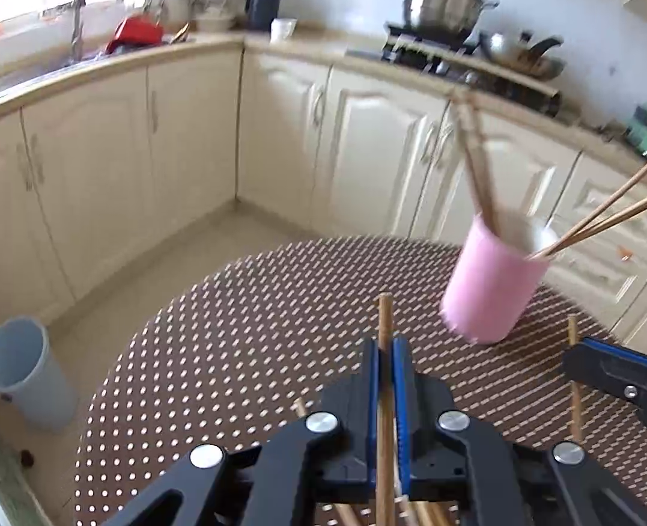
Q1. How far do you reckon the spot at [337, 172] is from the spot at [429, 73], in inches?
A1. Measured in 3D, the distance from the spot at [337, 172] to the spot at [429, 73] is 18.9 inches.

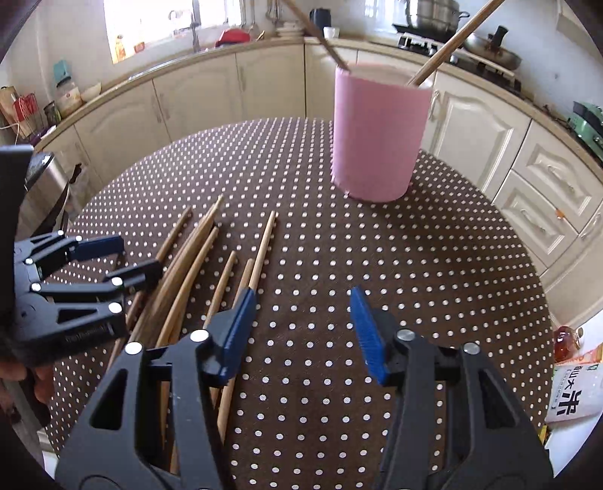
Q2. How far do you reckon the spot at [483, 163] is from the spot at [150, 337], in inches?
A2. Measured in 3D, the distance from the spot at [483, 163] to the spot at [150, 337] is 40.6 inches.

